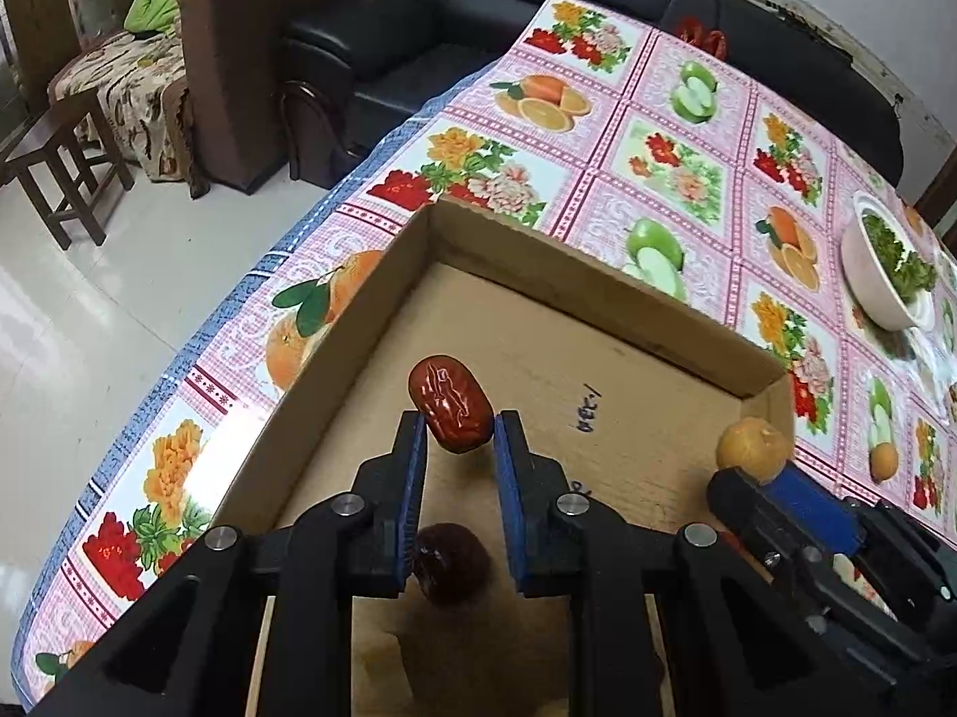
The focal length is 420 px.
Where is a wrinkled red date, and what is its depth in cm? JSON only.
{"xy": [443, 390], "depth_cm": 12.1}
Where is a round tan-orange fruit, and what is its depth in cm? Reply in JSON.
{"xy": [751, 445], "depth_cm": 11.1}
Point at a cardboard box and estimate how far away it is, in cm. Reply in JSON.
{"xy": [549, 327], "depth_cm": 20.0}
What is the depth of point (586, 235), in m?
0.24
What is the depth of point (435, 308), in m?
0.20
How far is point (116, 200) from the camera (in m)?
1.22
